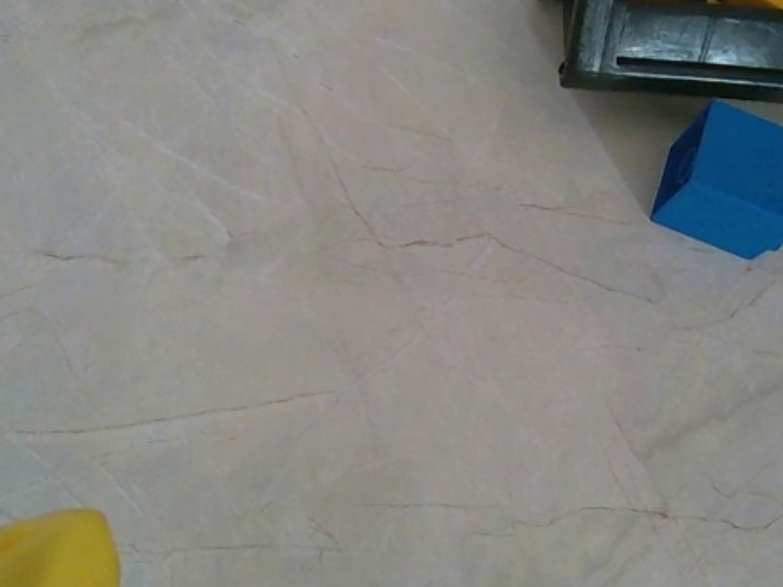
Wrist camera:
The small blue brick @ (x=742, y=174) is the target. How far do I shift sideways and vertically to align? -> 9.0 centimetres right; 1.2 centimetres up
Tell me the along-axis distance from the gripper's tips to the small blue brick @ (x=742, y=174). -> 13.5 centimetres
